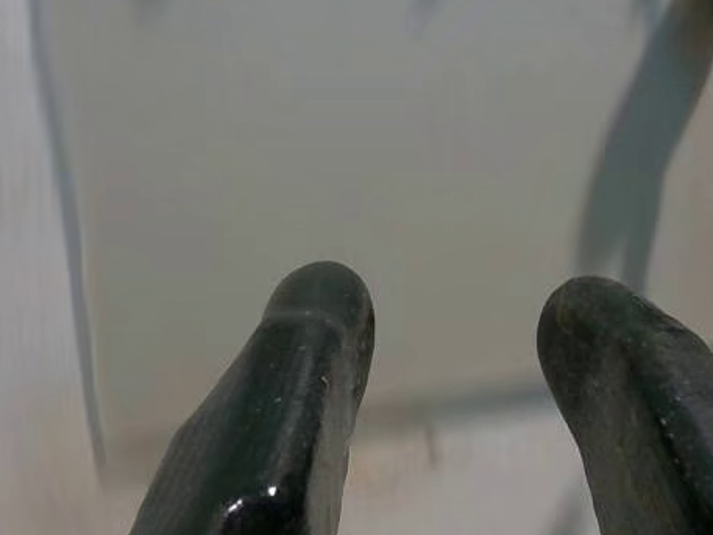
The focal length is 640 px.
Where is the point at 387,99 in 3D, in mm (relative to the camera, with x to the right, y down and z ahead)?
(8, -45, 167)

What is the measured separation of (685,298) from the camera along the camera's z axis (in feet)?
0.69

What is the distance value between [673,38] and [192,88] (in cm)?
13.9

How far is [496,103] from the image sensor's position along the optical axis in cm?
17.5

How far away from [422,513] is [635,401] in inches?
6.42

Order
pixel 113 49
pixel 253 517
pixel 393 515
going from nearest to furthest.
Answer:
1. pixel 253 517
2. pixel 113 49
3. pixel 393 515

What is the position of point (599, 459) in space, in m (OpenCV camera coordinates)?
(0.032, 0.025, 0.081)

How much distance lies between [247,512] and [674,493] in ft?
0.13

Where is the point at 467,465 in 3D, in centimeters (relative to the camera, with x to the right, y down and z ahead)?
(3.7, 6.6, 21.4)

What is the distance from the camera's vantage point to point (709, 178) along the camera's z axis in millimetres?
197

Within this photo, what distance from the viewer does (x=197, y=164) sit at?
6.38 inches

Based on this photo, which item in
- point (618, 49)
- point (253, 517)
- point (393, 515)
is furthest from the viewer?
point (393, 515)

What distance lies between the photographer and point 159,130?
0.519 ft

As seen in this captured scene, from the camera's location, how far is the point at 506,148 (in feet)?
0.59

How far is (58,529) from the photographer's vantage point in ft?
0.60

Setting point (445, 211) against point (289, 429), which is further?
point (445, 211)

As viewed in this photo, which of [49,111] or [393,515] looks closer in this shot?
[49,111]

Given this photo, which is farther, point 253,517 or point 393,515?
point 393,515

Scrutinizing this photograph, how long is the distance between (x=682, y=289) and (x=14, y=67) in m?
0.20

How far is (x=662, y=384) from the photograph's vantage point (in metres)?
0.07

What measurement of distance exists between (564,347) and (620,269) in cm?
11.9

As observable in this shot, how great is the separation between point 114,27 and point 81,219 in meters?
0.05

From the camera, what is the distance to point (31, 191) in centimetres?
15.7
